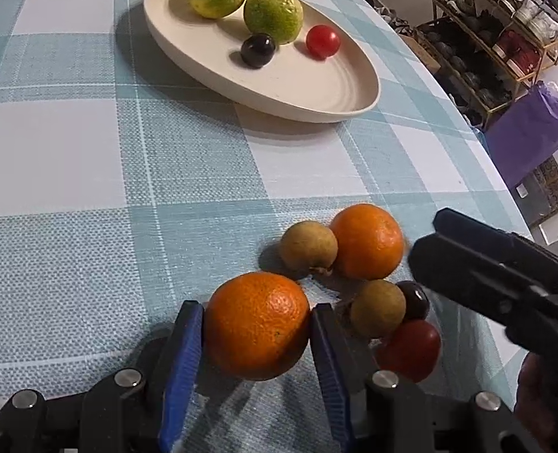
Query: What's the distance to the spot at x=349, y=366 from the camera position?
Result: 3.4 in.
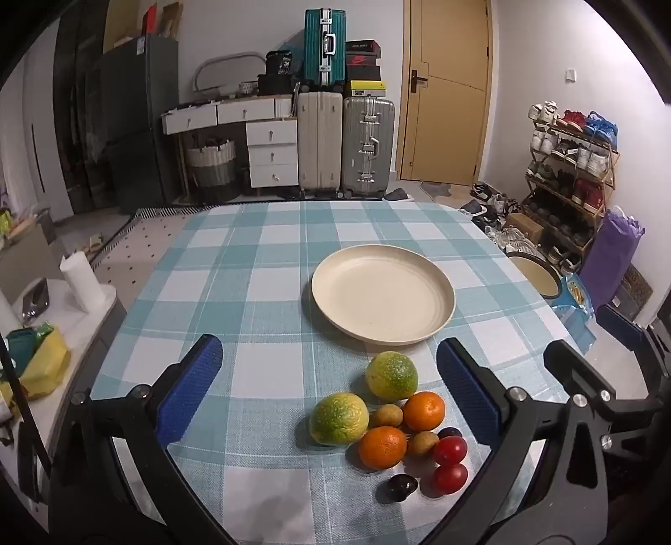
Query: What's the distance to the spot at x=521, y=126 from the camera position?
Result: 81.1 in.
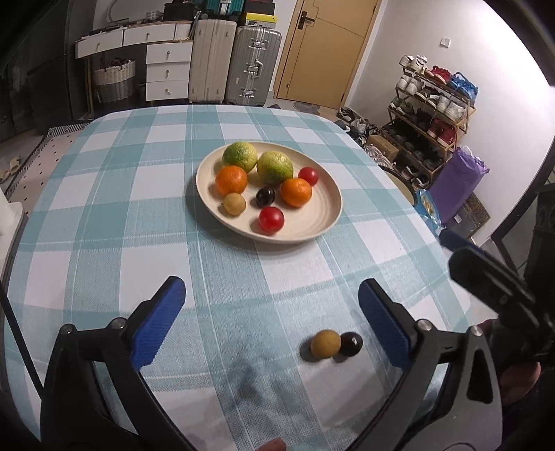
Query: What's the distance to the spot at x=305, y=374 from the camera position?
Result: 7.6 in.
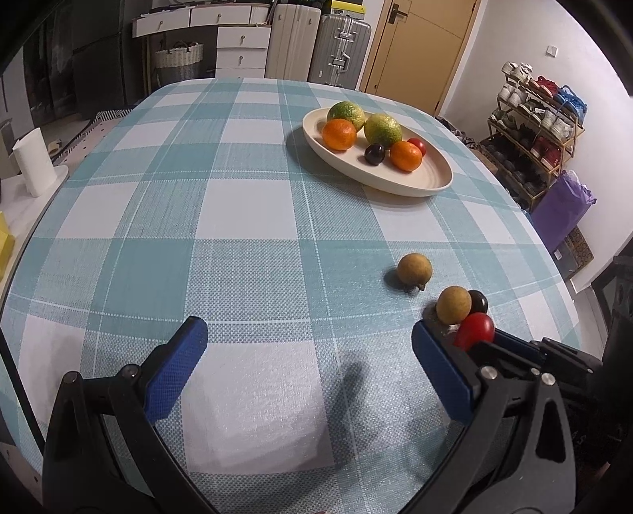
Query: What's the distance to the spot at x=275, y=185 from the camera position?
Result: 10.7 in.
